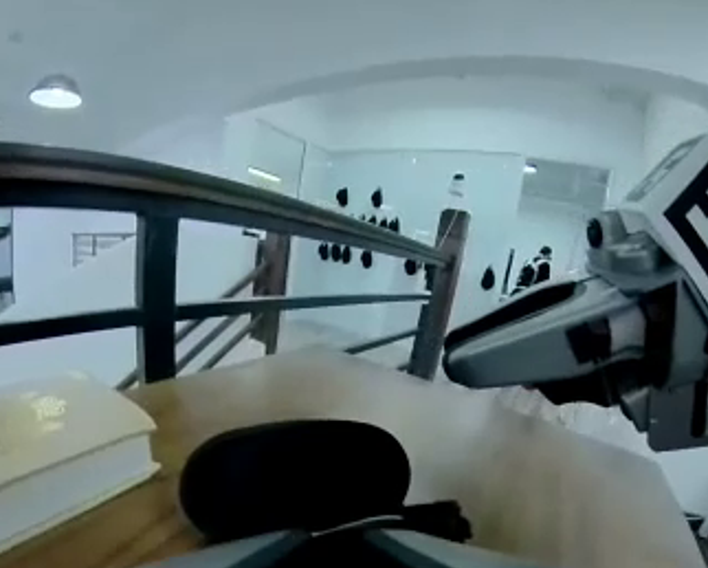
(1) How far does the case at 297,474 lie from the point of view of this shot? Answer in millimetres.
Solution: 153
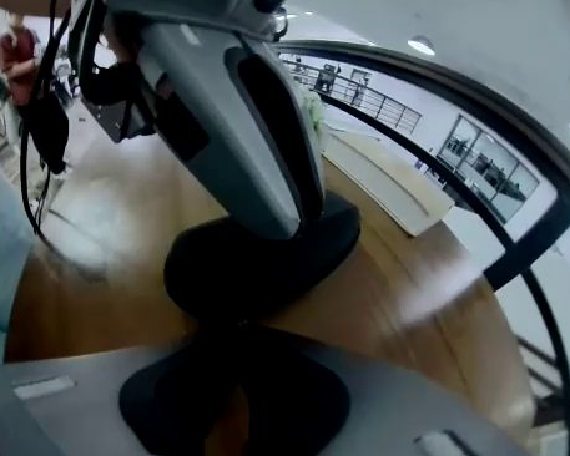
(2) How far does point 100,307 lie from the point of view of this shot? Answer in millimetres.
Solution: 86
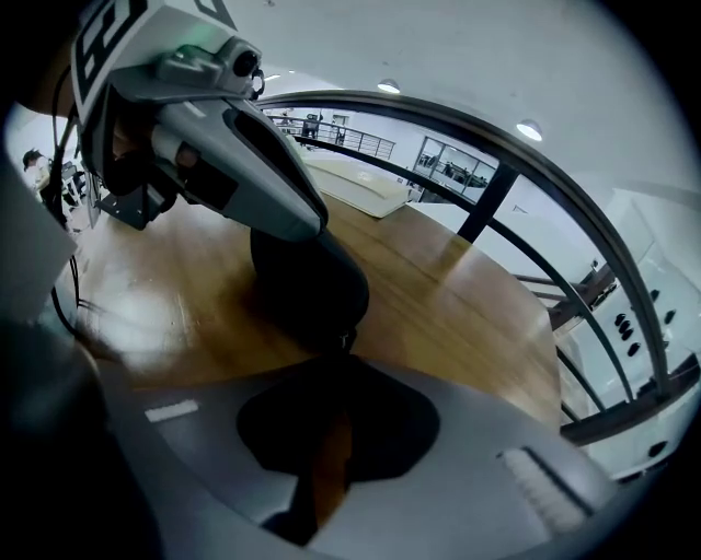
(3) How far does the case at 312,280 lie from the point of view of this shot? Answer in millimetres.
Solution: 104
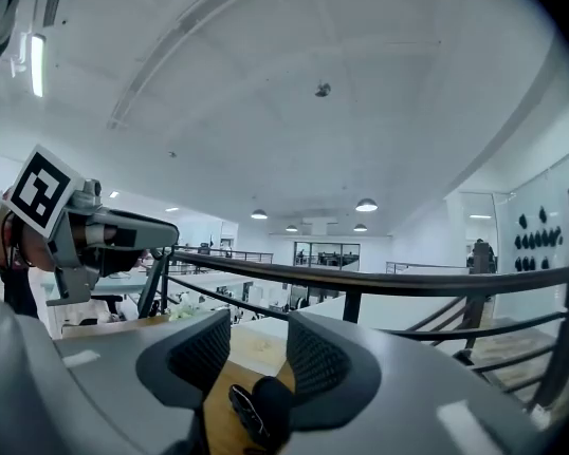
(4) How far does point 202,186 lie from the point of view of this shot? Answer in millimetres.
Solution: 4102
